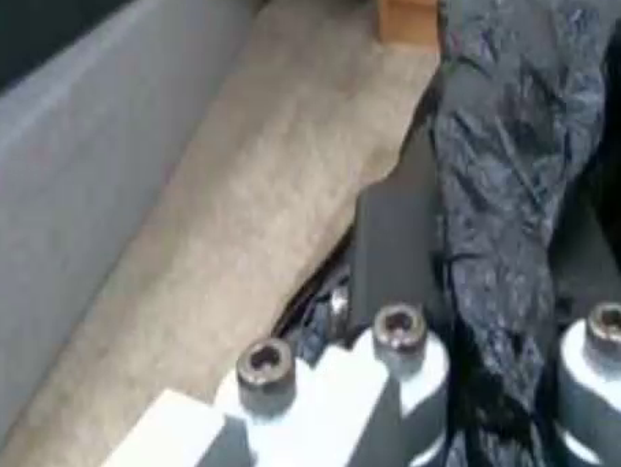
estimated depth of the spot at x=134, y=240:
71 centimetres
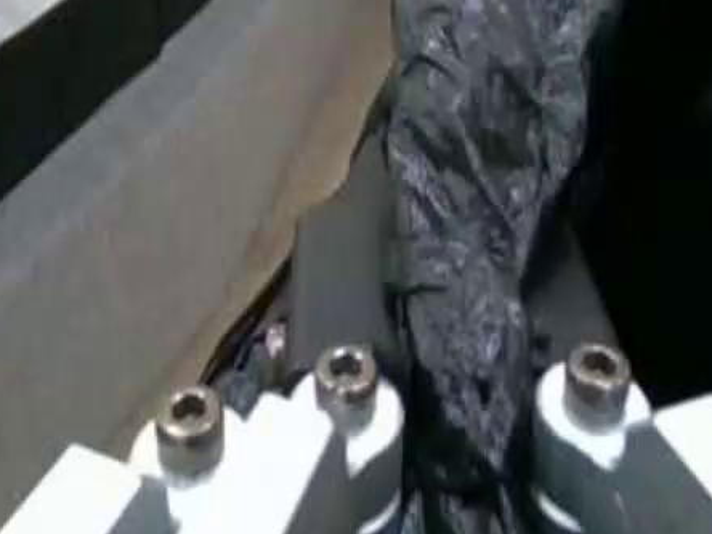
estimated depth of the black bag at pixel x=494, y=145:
11 centimetres
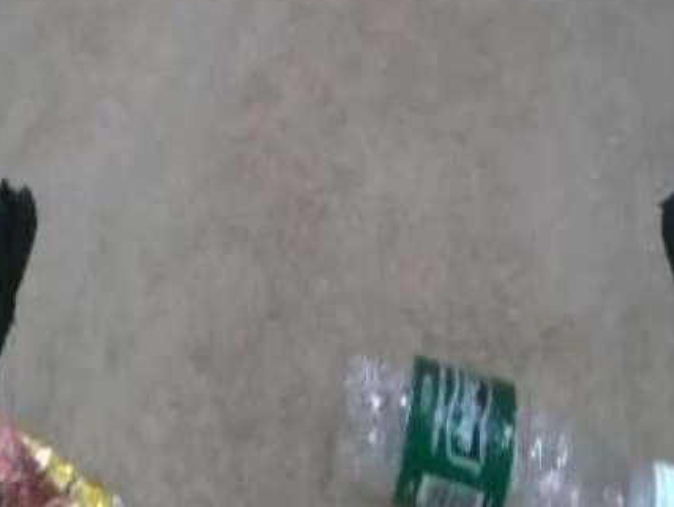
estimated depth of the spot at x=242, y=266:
54 centimetres
